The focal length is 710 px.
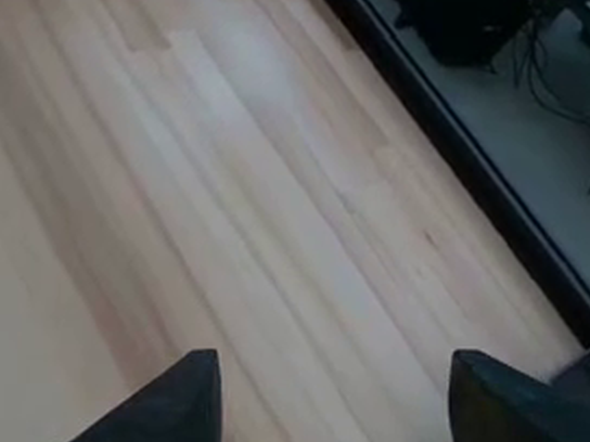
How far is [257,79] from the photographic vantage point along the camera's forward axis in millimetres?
414

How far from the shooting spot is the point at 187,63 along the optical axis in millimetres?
389

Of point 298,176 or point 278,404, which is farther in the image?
point 298,176

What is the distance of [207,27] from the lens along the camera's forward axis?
417 millimetres

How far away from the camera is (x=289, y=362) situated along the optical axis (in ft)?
1.005

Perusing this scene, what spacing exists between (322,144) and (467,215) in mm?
106

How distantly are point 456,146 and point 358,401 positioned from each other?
210 mm

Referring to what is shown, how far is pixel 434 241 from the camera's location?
412 millimetres

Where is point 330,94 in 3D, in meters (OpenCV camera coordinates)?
(0.022, -0.078, 0.443)

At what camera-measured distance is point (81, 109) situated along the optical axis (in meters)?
0.330

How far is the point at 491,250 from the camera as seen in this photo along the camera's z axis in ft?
1.431

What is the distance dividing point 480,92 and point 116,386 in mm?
2324

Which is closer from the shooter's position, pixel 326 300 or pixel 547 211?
pixel 326 300

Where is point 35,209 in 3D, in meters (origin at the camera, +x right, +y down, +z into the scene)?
(-0.106, -0.005, 0.285)

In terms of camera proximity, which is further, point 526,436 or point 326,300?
point 326,300

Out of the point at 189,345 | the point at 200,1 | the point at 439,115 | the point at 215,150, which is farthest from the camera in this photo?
the point at 439,115

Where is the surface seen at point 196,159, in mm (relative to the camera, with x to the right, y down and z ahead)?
(-49, -30, 349)

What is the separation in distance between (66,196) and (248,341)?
99 millimetres

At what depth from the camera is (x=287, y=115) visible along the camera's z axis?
1.340 ft

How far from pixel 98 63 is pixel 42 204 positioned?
0.096 metres

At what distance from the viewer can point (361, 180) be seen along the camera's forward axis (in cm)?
40.9

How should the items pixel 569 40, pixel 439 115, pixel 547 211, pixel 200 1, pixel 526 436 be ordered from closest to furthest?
pixel 526 436
pixel 200 1
pixel 439 115
pixel 547 211
pixel 569 40

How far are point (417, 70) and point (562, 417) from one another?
42.3cm
